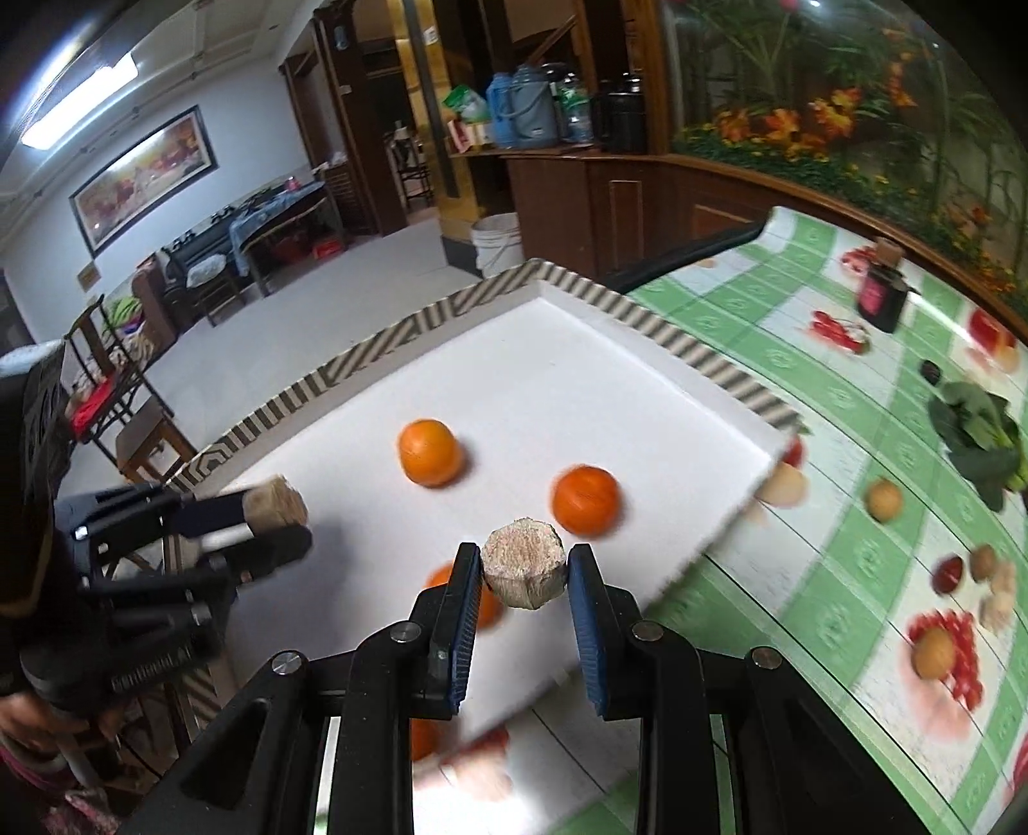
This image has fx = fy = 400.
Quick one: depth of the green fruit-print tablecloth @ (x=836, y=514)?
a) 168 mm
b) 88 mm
a
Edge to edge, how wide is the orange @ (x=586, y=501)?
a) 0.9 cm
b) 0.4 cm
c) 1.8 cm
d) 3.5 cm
d
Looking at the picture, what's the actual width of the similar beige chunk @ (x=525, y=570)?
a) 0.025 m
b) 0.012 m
a
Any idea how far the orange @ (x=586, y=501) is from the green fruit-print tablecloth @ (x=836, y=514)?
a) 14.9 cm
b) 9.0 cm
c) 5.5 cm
a
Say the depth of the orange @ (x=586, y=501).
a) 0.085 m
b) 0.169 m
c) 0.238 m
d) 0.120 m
b
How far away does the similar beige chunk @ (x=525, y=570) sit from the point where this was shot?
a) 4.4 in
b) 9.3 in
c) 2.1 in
a
